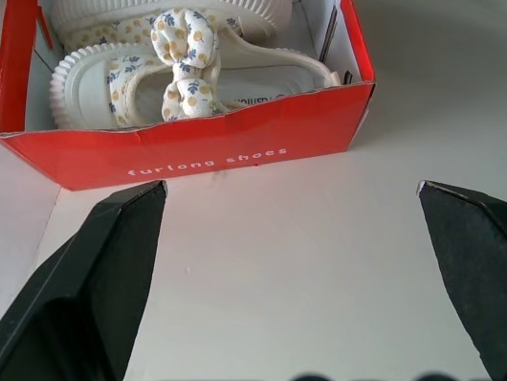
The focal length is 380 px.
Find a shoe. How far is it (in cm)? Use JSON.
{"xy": [120, 12], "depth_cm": 23.5}
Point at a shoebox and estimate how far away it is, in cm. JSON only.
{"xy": [317, 123], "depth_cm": 20.7}
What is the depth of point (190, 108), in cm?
19.6
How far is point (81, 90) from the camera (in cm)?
20.9
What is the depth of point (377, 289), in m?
0.22
